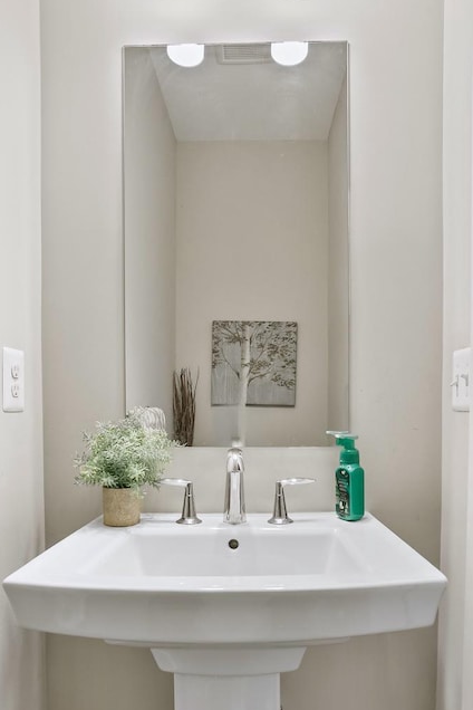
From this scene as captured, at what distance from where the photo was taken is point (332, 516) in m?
1.31

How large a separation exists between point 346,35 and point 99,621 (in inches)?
52.0

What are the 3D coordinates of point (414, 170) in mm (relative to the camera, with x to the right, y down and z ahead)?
(396, -405, 1415)

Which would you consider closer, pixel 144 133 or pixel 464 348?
pixel 464 348

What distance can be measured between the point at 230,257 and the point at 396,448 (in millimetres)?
572

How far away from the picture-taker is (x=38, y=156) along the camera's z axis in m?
1.42

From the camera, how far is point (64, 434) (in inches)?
54.7

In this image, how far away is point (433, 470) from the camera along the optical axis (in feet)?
4.45

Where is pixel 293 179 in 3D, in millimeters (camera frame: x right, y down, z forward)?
(130, -392, 1441)

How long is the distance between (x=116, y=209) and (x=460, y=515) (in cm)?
100

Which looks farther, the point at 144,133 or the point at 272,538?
the point at 144,133

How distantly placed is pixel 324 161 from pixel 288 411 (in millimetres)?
568

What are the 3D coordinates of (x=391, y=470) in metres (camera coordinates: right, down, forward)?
(0.35, 0.26, 1.36)

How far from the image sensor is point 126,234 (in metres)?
1.43

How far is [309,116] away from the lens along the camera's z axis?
1.45 metres

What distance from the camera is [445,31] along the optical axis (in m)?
1.42

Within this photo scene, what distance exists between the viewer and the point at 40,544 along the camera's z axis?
133 centimetres

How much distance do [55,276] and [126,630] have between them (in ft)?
2.84

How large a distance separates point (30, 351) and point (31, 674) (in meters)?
0.70

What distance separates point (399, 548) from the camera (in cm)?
103
